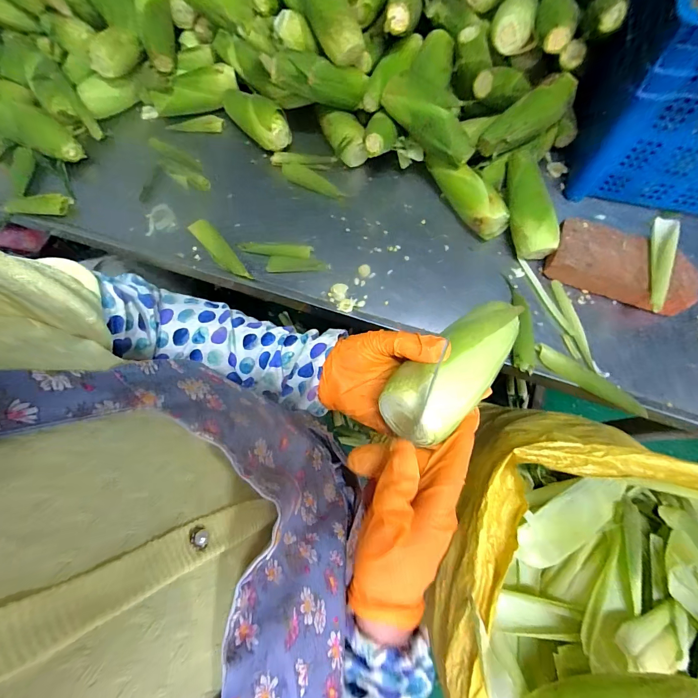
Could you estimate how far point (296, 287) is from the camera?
647 mm

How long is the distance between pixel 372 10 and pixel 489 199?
0.438 metres

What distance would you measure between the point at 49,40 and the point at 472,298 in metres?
1.116

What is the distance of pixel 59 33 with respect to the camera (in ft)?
2.376

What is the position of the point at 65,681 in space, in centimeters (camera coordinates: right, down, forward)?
(-10.6, 12.4, 12.7)

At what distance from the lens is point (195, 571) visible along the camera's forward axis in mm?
178

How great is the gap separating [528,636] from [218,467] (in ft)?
1.401

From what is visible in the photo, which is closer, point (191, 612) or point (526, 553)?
point (191, 612)

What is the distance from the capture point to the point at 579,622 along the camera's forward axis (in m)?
0.385

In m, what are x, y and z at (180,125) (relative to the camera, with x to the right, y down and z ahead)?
(-0.399, -0.529, 0.802)

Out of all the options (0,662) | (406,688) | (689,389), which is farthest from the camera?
(689,389)

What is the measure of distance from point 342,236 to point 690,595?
0.716 meters

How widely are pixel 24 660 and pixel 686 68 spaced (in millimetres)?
818

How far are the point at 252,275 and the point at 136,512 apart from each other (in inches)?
21.01

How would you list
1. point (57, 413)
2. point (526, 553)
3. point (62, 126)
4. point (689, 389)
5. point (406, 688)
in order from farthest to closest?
point (62, 126) > point (689, 389) > point (526, 553) > point (406, 688) > point (57, 413)

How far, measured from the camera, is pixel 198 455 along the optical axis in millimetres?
212

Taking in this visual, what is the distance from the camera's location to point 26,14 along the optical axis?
2.453 ft

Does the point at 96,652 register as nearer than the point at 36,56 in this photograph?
Yes

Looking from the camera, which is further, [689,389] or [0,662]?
[689,389]

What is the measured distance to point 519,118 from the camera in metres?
0.614

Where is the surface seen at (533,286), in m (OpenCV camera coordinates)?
(0.338, -0.114, 0.621)

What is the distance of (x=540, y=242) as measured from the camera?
0.599 meters

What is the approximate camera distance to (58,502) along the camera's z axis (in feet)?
0.493
